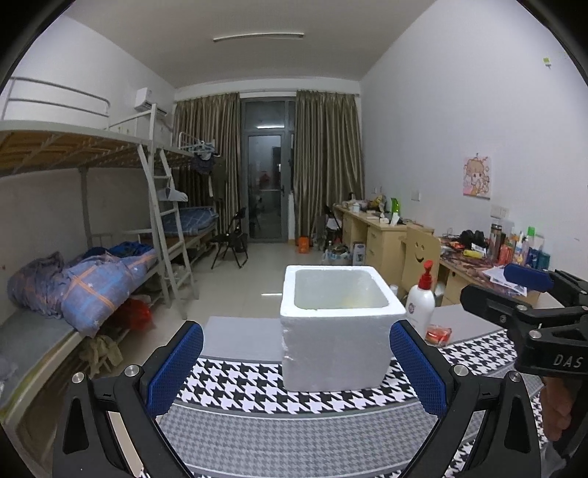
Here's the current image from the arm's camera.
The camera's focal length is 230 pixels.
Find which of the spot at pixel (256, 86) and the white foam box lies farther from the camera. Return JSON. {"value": "spot at pixel (256, 86)"}
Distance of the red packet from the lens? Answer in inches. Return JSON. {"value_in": 16.5}
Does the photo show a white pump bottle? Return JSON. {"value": true}
